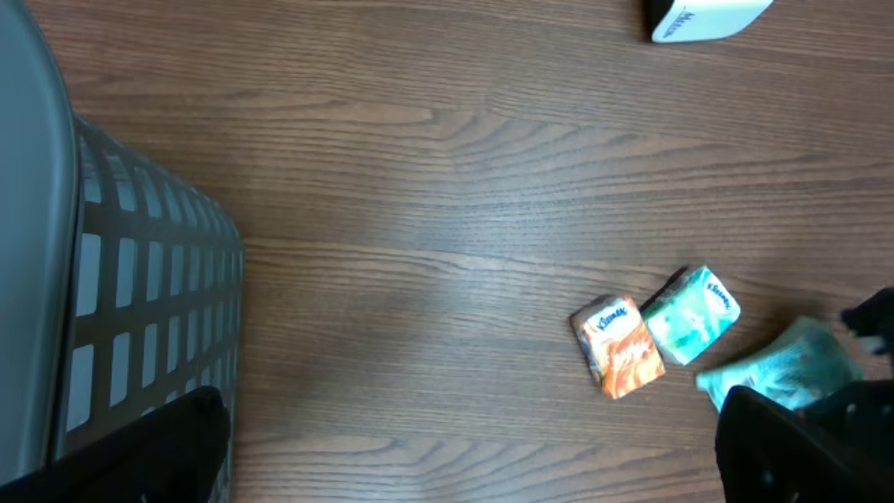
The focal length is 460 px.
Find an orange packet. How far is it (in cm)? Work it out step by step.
Location: (619, 348)
Edge pixels: (587, 357), (647, 331)
Apparent size = sqrt((647 - 587)^2 + (357 - 331)^2) = 65 px
Actual size: about 5.4 cm
Depth = focal length * actual size / apparent size = 460 * 5.4 / 65 = 38.2 cm
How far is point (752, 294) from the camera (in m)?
0.419
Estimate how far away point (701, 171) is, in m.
0.416
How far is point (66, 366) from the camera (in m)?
0.125
